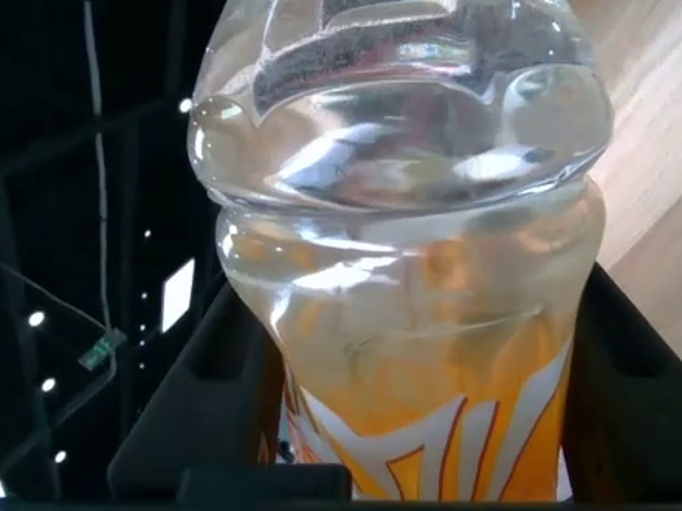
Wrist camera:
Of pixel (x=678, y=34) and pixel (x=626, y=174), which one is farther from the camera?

pixel (x=626, y=174)

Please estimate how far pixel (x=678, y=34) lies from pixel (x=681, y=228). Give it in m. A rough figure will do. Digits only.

0.14

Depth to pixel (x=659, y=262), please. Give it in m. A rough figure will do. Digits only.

0.39

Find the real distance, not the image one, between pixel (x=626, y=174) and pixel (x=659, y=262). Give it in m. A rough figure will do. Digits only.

0.08

